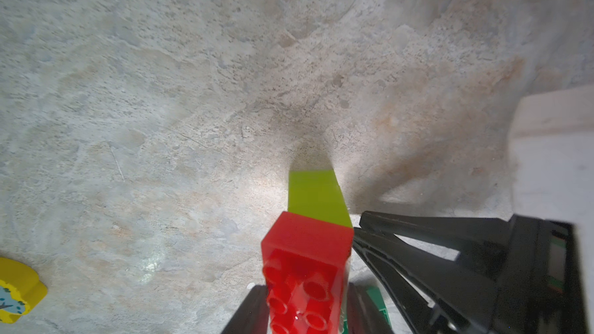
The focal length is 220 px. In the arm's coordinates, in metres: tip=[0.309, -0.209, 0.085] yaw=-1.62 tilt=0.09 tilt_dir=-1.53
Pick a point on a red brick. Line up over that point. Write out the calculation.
Red brick: at (306, 268)
Spot straight below the gripper: (309, 293)
Gap right in the picture ≈ -0.001 m
Gap up in the picture ≈ 0.023 m
Picture right, in the arm's axes = (cos(yaw), sin(yaw)) = (cos(-1.62), sin(-1.62)) = (-0.049, -0.999)
Picture up, in the arm's axes = (-sin(yaw), cos(yaw)) = (0.999, -0.049)
Move = gap right × picture right + gap up × picture up = -0.001 × (-0.049, -0.999) + 0.023 × (0.999, -0.049) = (0.023, 0.000) m
Goal = tip + move = (0.309, -0.209) + (0.023, 0.000) = (0.332, -0.209) m
Distance to move = √(0.023² + 0.000²) = 0.023 m
Lined up before moving (within 0.02 m)? 0.023 ≥ 0.02, so no
